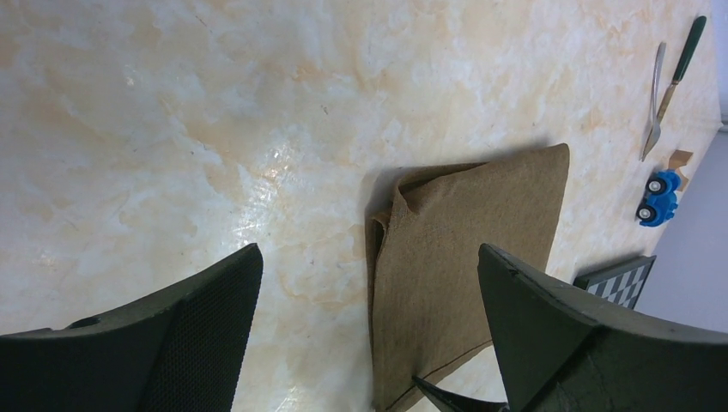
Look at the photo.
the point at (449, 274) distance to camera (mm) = 339
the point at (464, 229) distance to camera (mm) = 323
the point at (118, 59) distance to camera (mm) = 151
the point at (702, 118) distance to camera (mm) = 671
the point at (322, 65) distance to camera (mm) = 205
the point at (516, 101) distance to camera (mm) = 321
